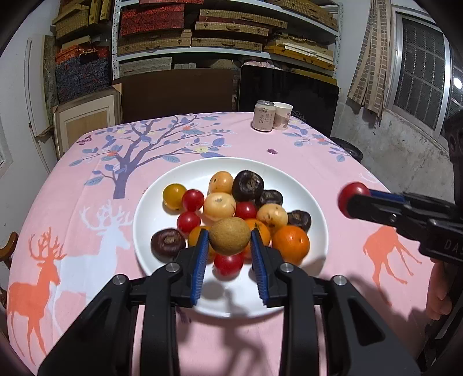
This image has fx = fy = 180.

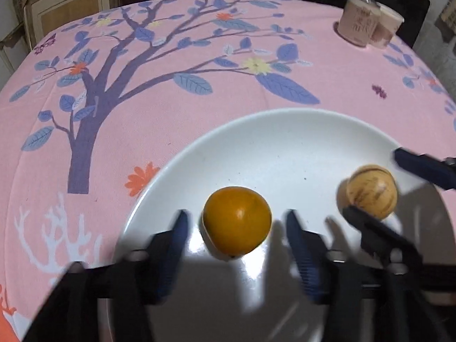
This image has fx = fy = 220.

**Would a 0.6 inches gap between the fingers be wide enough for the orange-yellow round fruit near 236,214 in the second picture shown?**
nope

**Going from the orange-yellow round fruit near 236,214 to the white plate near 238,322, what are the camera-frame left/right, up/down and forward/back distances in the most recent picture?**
right 0.1 inches; down 2.9 inches; forward 0.2 inches

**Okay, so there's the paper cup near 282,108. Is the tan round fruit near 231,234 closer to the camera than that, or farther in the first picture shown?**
closer

